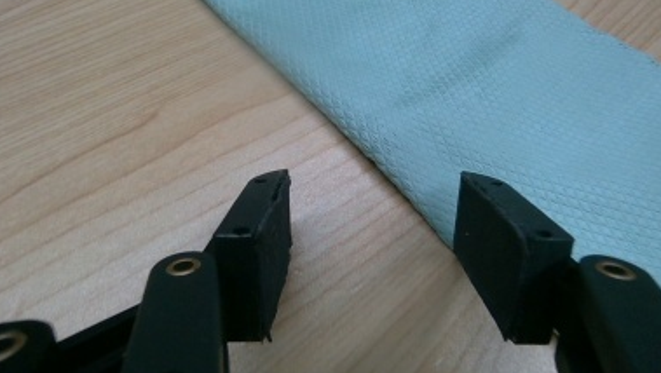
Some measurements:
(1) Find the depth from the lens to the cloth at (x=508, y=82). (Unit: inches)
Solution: About 5.7 inches from the camera.
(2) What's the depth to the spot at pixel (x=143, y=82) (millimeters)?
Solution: About 137 millimeters.
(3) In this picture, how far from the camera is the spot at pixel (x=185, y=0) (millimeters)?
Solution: 160 millimeters, roughly.
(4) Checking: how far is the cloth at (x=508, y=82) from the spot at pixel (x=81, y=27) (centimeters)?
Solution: Estimated: 17.0 centimeters.
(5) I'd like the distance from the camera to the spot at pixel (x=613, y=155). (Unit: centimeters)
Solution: Its depth is about 13.0 centimeters.
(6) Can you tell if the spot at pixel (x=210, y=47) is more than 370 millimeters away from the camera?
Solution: no
